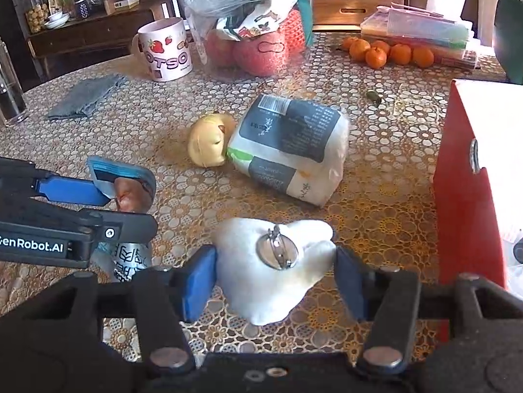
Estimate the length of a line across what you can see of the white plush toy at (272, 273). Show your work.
Physical size ≈ 3.9 cm
Edge pixels: (271, 322), (274, 224)
Apparent size = √((274 - 271)² + (322 - 224)²) = 98 px
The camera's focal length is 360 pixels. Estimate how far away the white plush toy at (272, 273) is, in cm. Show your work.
Distance = focal length × physical size / apparent size = 360 × 3.9 / 98 = 14.3 cm
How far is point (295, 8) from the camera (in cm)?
54.3
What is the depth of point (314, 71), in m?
0.559
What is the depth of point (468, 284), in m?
0.081
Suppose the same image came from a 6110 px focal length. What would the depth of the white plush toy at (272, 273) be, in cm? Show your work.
Distance = focal length × physical size / apparent size = 6110 × 3.9 / 98 = 243.2 cm
